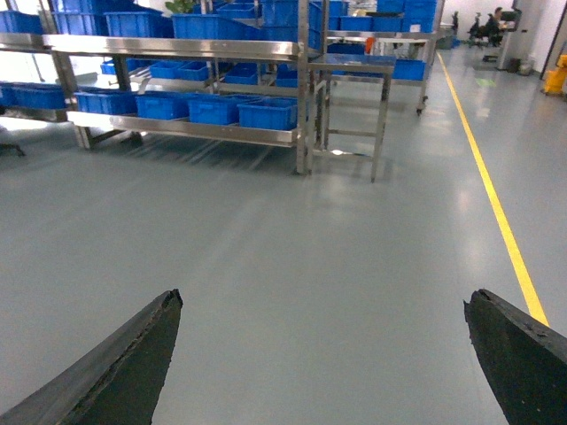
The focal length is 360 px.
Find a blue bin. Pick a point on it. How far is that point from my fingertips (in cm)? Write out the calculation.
Where the fingertips would meet: pixel (321, 300), depth ≈ 10.1 cm
Blue bin: pixel (270, 114), depth ≈ 236.3 cm
Forward = object depth - fingertip depth = 236.3 - 10.1 = 226.2 cm
Right of the fingertips ≈ -13.5 cm
Down from the fingertips ≈ -72.9 cm
Straight-line distance = sqrt(forward^2 + right^2 + down^2) = sqrt(226.2^2 + (-13.5)^2 + (-72.9)^2) = 238.0 cm
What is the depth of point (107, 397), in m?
0.066
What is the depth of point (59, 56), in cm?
268.1
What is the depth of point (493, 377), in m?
0.084
